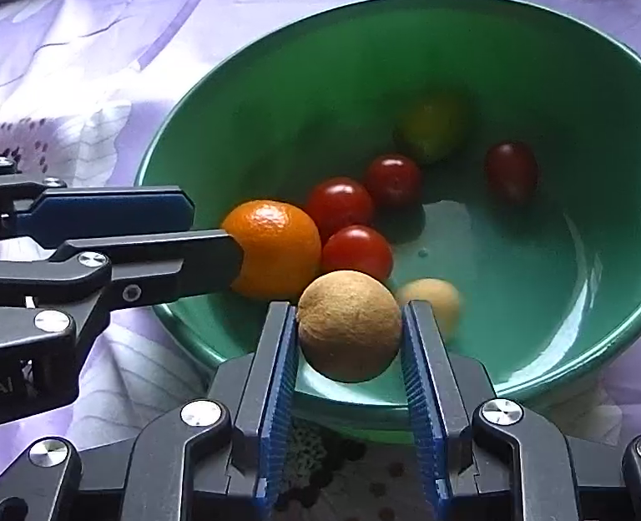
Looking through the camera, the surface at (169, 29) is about 0.40 m away.
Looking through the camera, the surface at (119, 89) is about 0.32 m away.
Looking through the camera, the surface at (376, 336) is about 0.11 m away.
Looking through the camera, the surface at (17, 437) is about 0.19 m away.
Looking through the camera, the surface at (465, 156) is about 0.25 m away.
